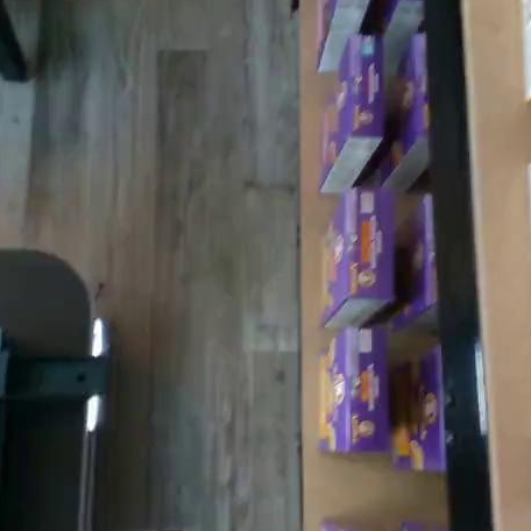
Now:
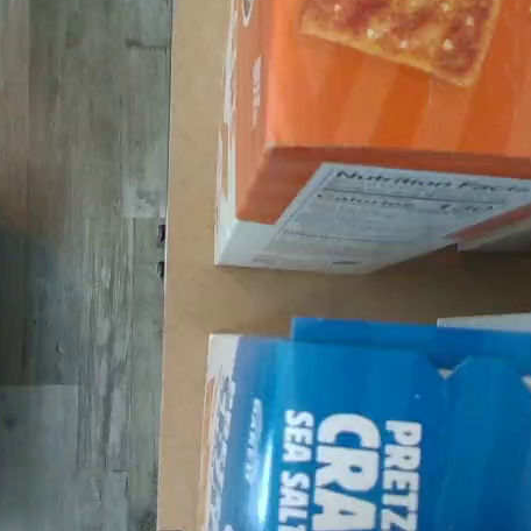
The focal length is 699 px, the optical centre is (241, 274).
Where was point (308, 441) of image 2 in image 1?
out of view
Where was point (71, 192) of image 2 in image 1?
[193, 328]
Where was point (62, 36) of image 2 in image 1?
[185, 181]
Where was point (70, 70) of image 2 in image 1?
[192, 212]
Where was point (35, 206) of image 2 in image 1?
[159, 342]
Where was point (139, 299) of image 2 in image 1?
[260, 436]
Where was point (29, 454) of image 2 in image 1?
out of view
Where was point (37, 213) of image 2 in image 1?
[161, 349]
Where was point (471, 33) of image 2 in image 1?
out of view
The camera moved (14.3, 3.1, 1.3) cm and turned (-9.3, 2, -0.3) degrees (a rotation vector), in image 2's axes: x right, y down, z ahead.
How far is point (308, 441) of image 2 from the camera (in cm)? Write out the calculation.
Same point in image 1: out of view, so can't triangulate
Depth ≈ 11.7 cm
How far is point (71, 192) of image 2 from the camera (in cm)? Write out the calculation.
Same point in image 1: (193, 328)
Lens distortion: small
Without the rotation = (193, 328) rotated by (9.3, -2, 0.3) degrees = (168, 214)
Shift in x = 168 − 71 = 97 px
Pixels from centre = 168 − 241 = -73 px
Depth = (focal length × move right − pixels from centre × move ahead) / shift = (699 × 14.3 − (-73) × 1.3) / 97 = (9995.7 − (-94.9)) / 97 = 10090.6 / 97 = 104.0 cm
